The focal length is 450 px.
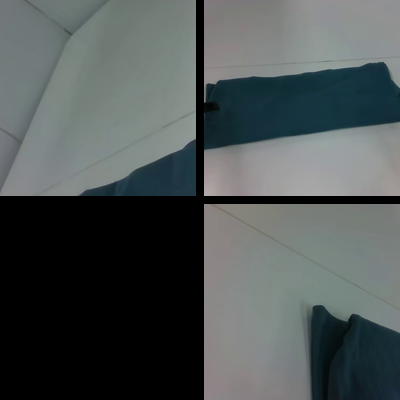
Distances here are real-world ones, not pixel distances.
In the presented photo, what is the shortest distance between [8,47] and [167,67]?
59.9 centimetres

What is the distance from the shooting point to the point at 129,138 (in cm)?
65.1

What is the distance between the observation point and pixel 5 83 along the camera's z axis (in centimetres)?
113.8

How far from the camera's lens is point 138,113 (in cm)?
67.1

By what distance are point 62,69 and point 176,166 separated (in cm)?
70.8

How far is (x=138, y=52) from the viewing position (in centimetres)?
80.8

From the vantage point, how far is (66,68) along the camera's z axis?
3.763 feet

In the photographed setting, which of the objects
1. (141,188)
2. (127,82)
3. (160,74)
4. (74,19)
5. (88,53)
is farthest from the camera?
(74,19)

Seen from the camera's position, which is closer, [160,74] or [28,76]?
[160,74]

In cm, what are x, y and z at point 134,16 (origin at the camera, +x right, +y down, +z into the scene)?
(7.5, -16.7, 94.1)

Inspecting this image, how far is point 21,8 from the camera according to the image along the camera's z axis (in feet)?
3.987

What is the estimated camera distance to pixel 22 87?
116.2 centimetres

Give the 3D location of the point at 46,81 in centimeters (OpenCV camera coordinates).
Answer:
(-13.8, -4.3, 121.1)

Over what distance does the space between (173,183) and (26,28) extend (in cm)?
80.9

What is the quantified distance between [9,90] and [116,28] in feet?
1.075

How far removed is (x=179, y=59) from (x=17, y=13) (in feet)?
2.166

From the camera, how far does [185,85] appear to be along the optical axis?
60.2 cm

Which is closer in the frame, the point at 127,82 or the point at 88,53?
the point at 127,82

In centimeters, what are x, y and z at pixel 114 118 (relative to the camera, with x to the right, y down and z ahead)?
(2.6, 3.3, 73.4)

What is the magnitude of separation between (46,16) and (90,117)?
20.03 inches

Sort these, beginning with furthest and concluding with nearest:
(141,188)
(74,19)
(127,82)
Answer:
(74,19), (127,82), (141,188)

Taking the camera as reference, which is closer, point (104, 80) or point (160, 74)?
point (160, 74)

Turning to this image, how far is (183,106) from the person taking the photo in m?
0.576
